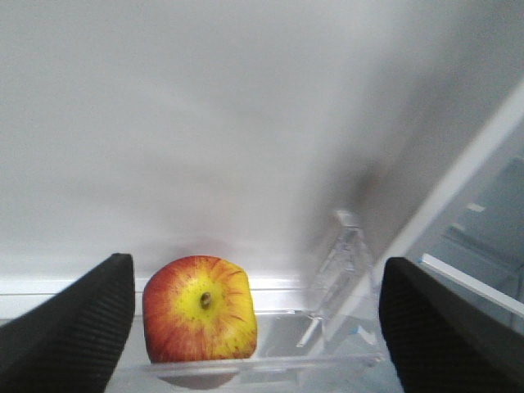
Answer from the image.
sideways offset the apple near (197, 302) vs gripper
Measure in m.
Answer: Should be 0.033m to the left.
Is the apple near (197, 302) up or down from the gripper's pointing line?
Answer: You'd move down.
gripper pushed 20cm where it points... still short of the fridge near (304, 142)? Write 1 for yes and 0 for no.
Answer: 0
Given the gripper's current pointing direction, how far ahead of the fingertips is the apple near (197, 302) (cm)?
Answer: The apple near (197, 302): 7.9cm.
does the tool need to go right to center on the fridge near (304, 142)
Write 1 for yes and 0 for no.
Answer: 1
